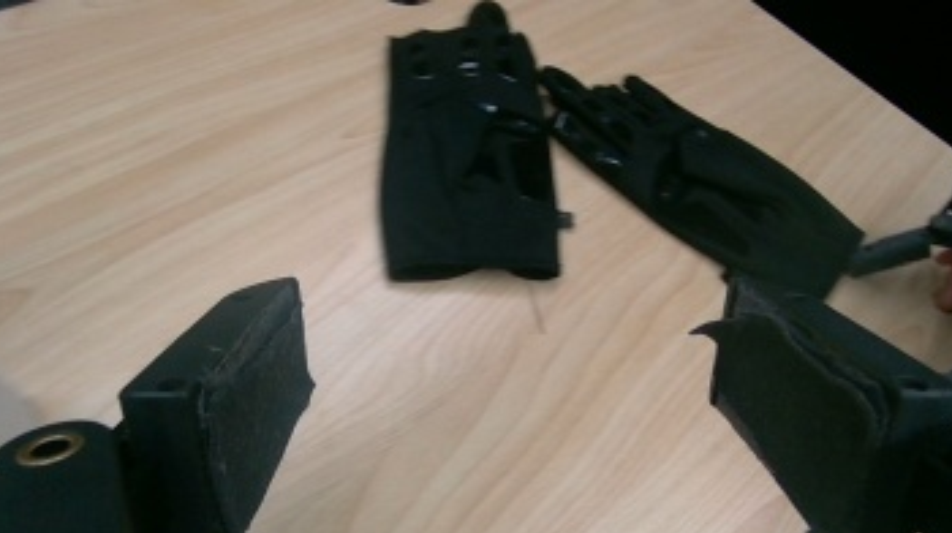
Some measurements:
Q1. The glove at (703,183) length? (Unit: inches)
A1. about 8.4 inches

Q2. What's the camera depth reading for the glove at (703,183)? (Unit: inches)
A2. about 14.0 inches

